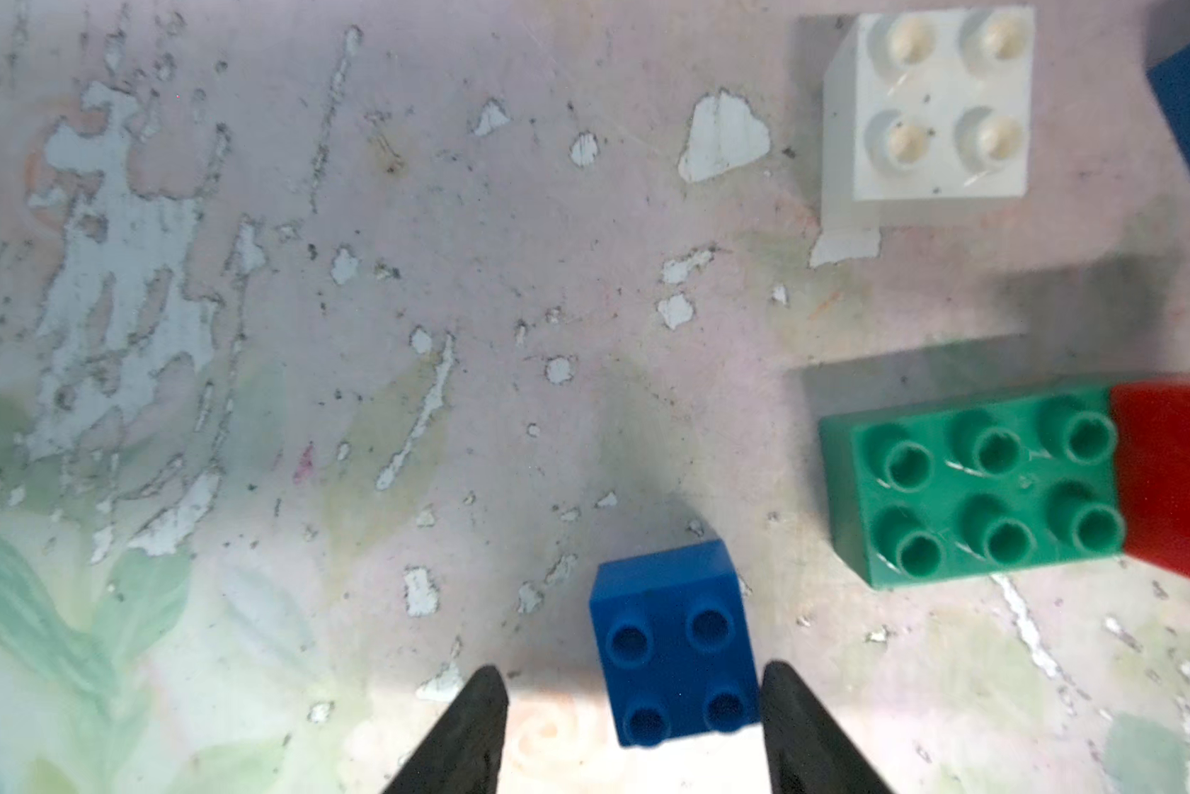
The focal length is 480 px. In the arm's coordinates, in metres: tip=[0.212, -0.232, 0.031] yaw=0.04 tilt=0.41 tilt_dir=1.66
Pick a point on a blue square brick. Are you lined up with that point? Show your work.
Blue square brick: pixel (670, 644)
Where the gripper would land: (633, 671)
Gap right in the image: about 0.007 m
Gap up in the image: about 0.006 m
Image right, in the arm's axes = (cos(yaw), sin(yaw)) = (cos(0.04), sin(0.04)) = (0.999, 0.040)
Image up, in the arm's axes = (-sin(yaw), cos(yaw)) = (-0.040, 0.999)
Move = gap right * image right + gap up * image up = 0.007 * (0.999, 0.040) + 0.006 * (-0.040, 0.999) = (0.007, 0.006) m
Target = tip + move = (0.212, -0.232) + (0.007, 0.006) = (0.219, -0.226) m
Distance to move = sqrt(0.007^2 + 0.006^2) = 0.009 m
Lined up (within 0.02 m)? 0.009 < 0.02, so yes
